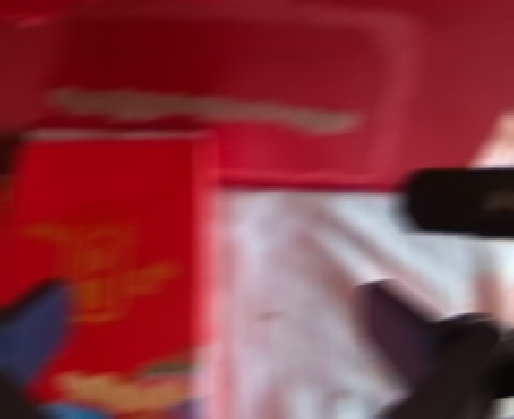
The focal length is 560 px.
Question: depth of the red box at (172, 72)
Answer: about 18.0 cm

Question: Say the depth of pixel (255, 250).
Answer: about 23.7 cm

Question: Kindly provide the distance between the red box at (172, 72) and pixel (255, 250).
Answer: about 8.9 cm

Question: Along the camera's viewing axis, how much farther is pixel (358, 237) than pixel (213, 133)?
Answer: about 3.4 cm

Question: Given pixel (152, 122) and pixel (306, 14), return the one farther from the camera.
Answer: pixel (152, 122)

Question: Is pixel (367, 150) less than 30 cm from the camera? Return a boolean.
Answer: true

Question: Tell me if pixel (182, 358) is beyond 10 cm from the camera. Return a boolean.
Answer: true

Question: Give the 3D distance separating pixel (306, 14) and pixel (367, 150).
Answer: about 7.4 cm

